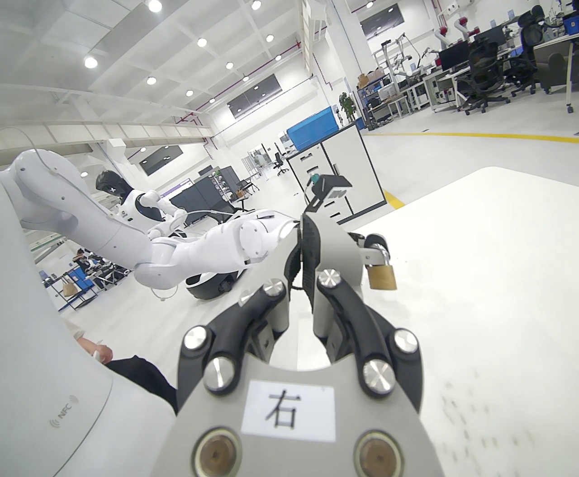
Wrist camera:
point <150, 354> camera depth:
209 cm
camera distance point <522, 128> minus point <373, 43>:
-372 cm
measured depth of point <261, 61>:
607 cm
